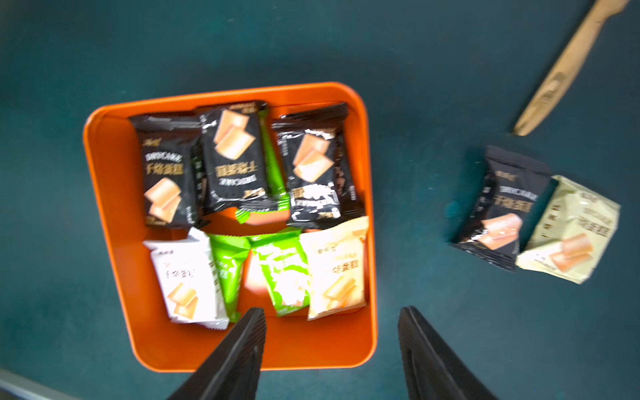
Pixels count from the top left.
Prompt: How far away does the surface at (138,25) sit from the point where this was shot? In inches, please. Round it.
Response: The surface at (138,25) sits about 8 inches away.

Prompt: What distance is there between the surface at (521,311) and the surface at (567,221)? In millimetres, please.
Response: It's about 90 millimetres.

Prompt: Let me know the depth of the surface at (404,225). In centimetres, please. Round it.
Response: The depth is 21 centimetres.

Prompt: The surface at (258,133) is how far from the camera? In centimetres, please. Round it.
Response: 17 centimetres, roughly.

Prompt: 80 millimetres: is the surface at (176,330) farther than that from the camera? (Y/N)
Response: Y.

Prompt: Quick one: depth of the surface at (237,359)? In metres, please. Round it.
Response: Roughly 0.08 metres.

